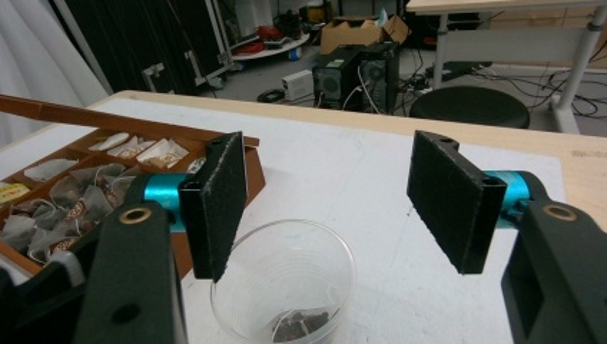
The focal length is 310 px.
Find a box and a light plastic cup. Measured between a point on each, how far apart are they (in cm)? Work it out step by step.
Box: pixel (351, 30), depth ≈ 234.5 cm
Light plastic cup: pixel (285, 283), depth ≈ 18.8 cm
Offset in the image plane ≈ 119.0 cm
Depth offset = 234.5 - 18.8 = 215.7 cm
Straight-line distance = √(offset in the image plane² + depth offset²) = √(119.0² + 215.7²) = 246.3 cm
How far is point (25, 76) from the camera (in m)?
1.41
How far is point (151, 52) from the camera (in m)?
1.81
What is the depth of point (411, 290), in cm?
22.9
